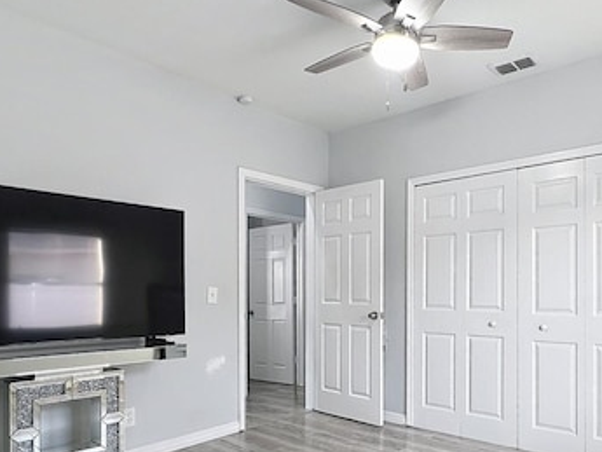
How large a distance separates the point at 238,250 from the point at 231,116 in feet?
3.72

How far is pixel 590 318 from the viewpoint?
2.93 m

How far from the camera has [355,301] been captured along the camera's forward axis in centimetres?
436

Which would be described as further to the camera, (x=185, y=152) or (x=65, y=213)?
(x=185, y=152)

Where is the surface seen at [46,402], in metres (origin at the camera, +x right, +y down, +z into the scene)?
(-1.41, 1.03, 2.85)

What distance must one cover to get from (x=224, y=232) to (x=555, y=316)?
107 inches

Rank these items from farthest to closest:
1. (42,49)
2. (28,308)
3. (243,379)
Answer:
(243,379)
(42,49)
(28,308)

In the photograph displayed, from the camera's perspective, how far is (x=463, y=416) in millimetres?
3557

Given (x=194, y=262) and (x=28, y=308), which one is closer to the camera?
(x=28, y=308)

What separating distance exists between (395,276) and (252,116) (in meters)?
1.90

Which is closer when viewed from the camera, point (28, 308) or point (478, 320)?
point (28, 308)

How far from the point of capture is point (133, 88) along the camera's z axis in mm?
3786

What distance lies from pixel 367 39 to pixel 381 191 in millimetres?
1402

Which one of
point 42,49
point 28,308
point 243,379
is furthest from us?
point 243,379

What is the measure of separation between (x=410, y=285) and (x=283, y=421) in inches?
69.3

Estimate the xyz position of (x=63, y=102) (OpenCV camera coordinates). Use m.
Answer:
(-1.45, -0.74, 3.47)

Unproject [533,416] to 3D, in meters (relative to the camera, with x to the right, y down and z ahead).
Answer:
(1.75, 1.43, 3.13)

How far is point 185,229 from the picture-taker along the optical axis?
12.8ft

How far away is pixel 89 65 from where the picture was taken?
3604 millimetres

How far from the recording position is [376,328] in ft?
13.6

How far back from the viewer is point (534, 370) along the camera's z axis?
317cm

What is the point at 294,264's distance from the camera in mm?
6442

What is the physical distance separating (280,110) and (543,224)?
2552mm
